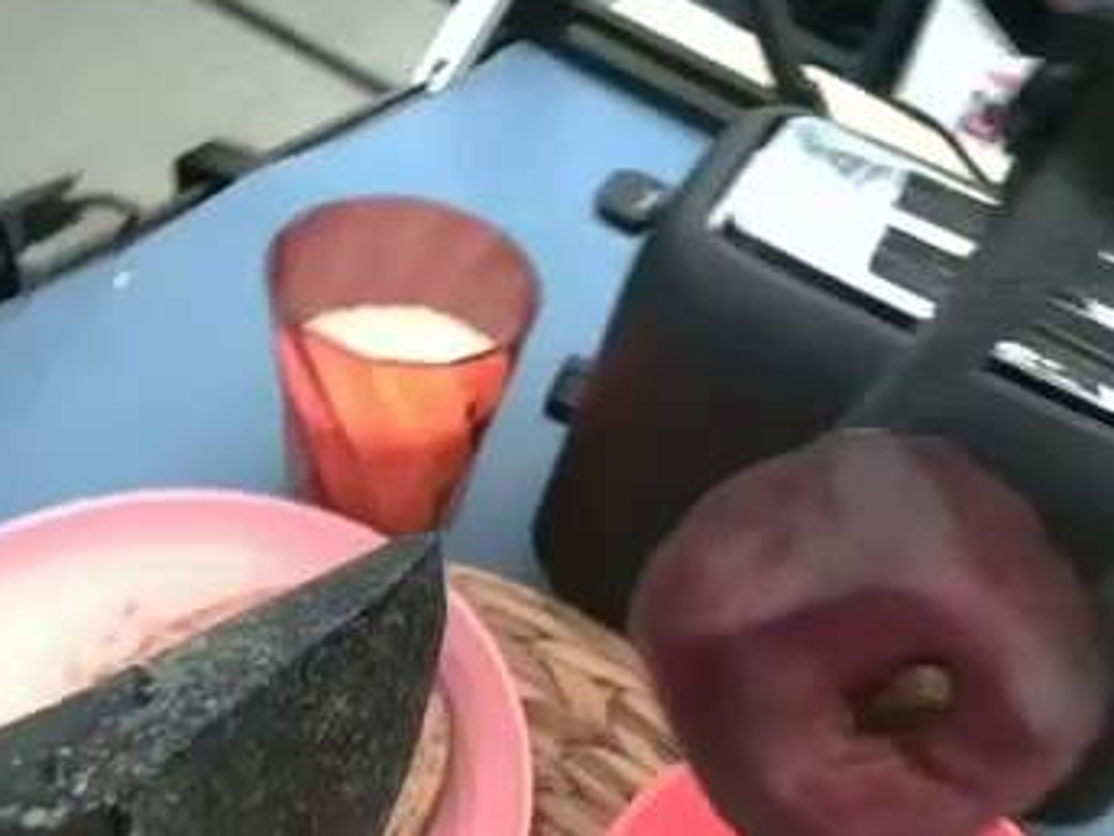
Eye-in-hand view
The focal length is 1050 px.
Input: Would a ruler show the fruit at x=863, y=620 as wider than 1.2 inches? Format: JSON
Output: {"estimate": true}
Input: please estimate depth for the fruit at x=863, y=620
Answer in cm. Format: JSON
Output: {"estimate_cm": 12.9}
